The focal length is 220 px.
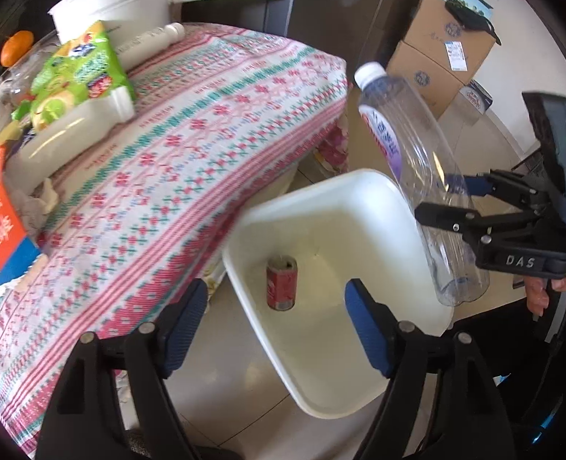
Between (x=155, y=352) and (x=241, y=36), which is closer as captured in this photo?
(x=155, y=352)

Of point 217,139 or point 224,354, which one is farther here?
point 224,354

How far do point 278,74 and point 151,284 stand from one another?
26.0 centimetres

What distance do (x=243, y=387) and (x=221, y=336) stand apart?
0.379 ft

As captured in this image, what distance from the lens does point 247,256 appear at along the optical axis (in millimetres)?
259

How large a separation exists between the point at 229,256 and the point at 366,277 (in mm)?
256

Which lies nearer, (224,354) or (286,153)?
(286,153)

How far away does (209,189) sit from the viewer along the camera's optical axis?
15.4 cm

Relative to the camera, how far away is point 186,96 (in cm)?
19.5

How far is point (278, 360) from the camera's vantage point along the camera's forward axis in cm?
16.1

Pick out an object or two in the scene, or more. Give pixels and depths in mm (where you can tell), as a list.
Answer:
- patterned tablecloth (212,140): 174 mm
- white bottle (74,129)
- white bin (358,396): 164 mm
- red can (281,283)
- green snack bag (81,75)
- clear plastic bottle (424,185)

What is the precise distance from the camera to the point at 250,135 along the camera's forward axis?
178 mm

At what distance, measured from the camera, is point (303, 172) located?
0.556 metres

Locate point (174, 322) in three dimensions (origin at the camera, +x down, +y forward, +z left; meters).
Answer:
(0.036, 0.073, 0.041)

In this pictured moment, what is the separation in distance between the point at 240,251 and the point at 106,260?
0.133m

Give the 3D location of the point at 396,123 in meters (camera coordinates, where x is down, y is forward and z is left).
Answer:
(-0.083, 0.145, -0.090)

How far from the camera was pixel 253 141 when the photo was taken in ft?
0.573

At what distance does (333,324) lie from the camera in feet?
1.138
